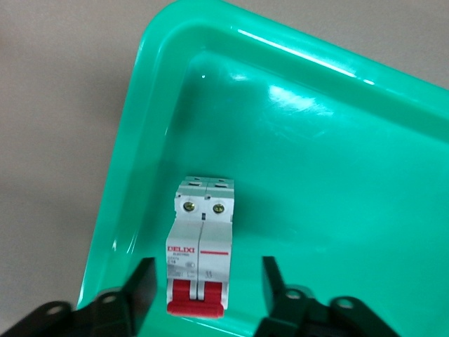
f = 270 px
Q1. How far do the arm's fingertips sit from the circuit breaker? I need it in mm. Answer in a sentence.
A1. Measured from the fingertips, the circuit breaker is 29 mm away.

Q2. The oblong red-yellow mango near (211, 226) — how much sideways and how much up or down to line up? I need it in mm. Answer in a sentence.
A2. This photo doesn't show any oblong red-yellow mango.

